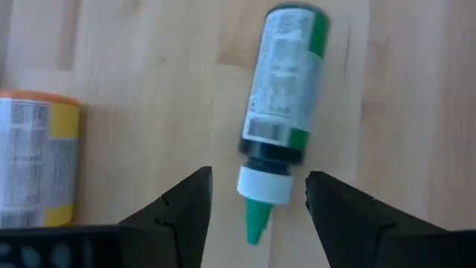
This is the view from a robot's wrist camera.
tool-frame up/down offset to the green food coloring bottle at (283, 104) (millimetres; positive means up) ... +29
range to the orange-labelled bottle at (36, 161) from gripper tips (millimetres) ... 116
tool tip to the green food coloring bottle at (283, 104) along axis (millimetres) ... 25
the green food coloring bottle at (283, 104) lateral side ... right
